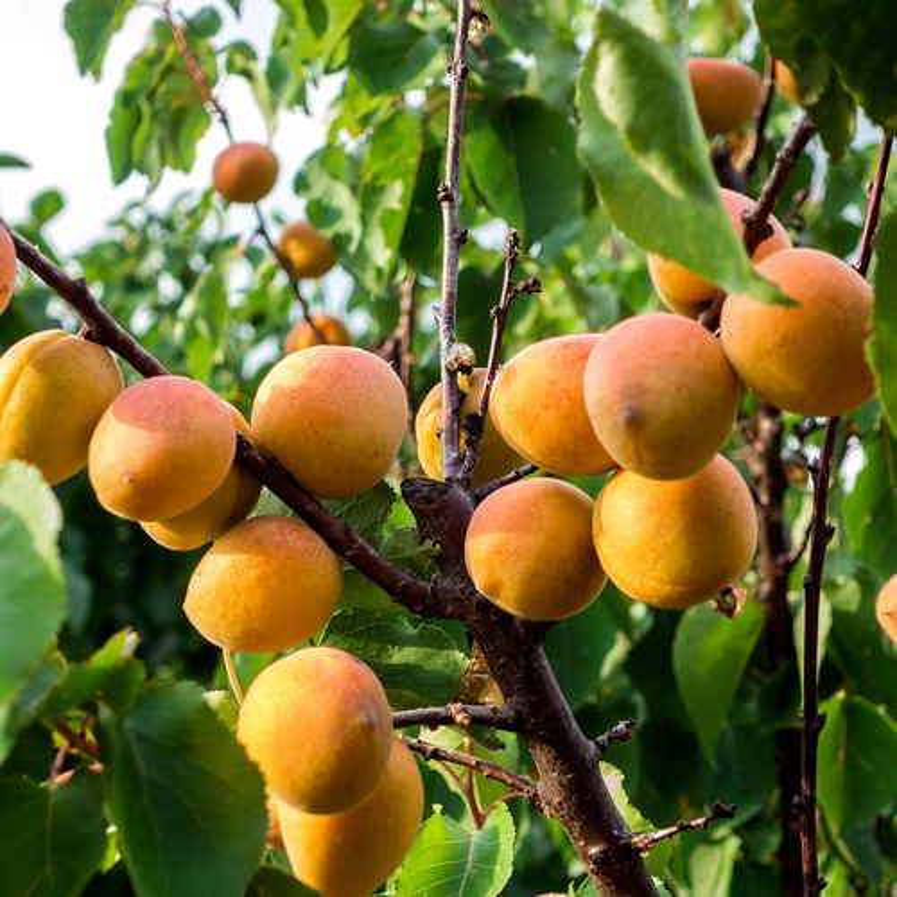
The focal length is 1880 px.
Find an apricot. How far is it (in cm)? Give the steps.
Location: (318, 729)
Edges: (295, 653), (343, 809)
Apparent span = sqrt((343 - 295)^2 + (809 - 653)^2) = 163 px
Physical span: about 4.6 cm
Distance = focal length * physical span / apparent span = 1880 * 4.6 / 163 = 53.1 cm
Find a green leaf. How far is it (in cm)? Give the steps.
Location: (657, 156)
Edges: (600, 9), (729, 289)
Apparent span = sqrt((729 - 600)^2 + (289 - 9)^2) = 308 px
Physical span: about 7.9 cm
Distance = focal length * physical span / apparent span = 1880 * 7.9 / 308 = 48.2 cm
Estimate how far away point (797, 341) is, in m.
0.506
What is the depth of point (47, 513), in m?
0.479
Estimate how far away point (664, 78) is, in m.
0.480
